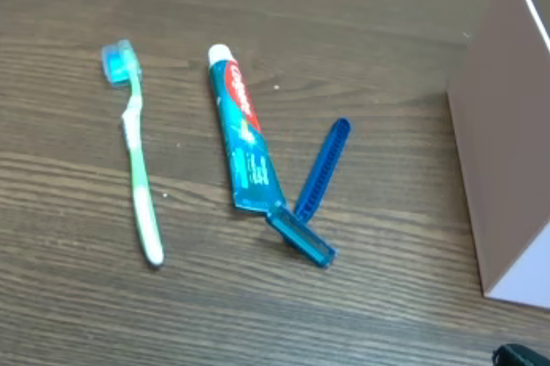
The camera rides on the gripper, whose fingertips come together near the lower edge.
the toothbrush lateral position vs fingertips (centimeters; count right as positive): -8.6
